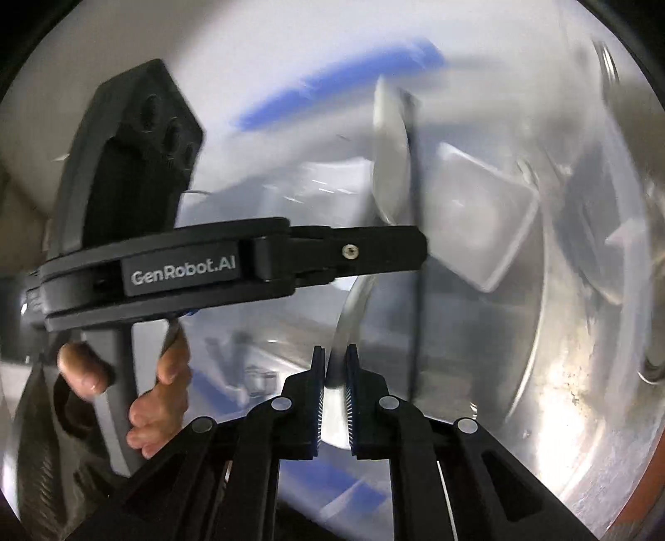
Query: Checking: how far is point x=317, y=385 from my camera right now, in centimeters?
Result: 9.1 cm
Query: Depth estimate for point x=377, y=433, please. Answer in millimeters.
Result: 66 mm
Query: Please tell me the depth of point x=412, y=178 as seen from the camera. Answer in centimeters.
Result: 16.6 cm
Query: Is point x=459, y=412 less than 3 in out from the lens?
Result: nope
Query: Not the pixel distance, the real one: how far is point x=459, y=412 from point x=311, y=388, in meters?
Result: 0.109 m
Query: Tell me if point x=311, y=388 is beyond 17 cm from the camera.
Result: nope
